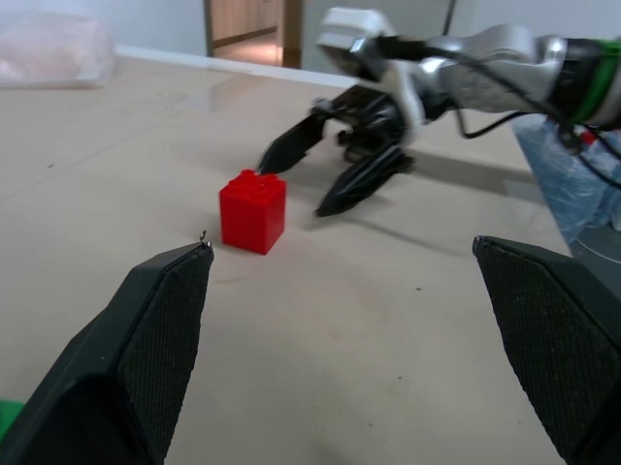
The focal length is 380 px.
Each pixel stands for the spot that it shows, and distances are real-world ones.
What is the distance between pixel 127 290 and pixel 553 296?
0.079 meters

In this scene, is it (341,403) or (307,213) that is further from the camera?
(307,213)

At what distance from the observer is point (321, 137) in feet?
1.129

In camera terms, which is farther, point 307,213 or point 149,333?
point 307,213

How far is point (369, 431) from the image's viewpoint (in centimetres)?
15.5

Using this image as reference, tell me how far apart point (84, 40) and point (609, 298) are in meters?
0.704

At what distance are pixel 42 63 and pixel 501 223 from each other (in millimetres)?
638

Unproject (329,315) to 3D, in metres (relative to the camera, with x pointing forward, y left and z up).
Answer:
(0.210, -0.010, -0.045)

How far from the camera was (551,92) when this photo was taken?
11.40 inches

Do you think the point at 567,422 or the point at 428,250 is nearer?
the point at 567,422

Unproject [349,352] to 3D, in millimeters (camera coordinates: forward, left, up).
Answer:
(189, -19, -59)

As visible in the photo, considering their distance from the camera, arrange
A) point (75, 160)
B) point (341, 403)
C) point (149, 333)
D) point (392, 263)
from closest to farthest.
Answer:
1. point (149, 333)
2. point (341, 403)
3. point (392, 263)
4. point (75, 160)

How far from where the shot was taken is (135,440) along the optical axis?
62 millimetres

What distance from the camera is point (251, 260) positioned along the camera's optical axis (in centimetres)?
24.6

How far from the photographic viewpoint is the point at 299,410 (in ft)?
0.528

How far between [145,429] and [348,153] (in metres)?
0.301

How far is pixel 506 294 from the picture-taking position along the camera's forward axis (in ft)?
0.287

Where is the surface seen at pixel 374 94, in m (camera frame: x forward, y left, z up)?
(0.291, -0.049, 0.107)

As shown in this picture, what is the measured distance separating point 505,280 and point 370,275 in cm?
15.1

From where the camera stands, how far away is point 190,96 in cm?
56.0

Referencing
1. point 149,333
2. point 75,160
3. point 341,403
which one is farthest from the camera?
point 75,160

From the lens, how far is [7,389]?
0.163 meters

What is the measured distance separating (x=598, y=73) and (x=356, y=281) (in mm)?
242
